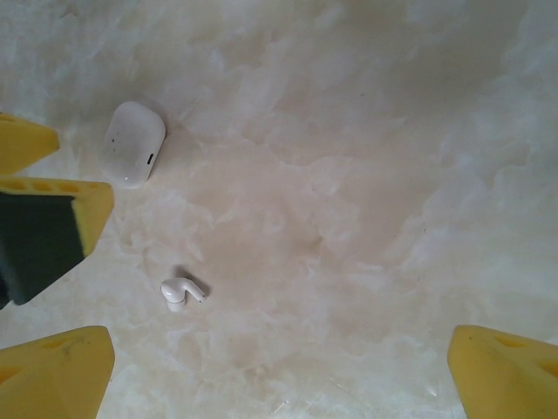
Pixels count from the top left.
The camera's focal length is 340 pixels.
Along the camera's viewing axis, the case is 24 centimetres out.
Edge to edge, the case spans 4 centimetres.
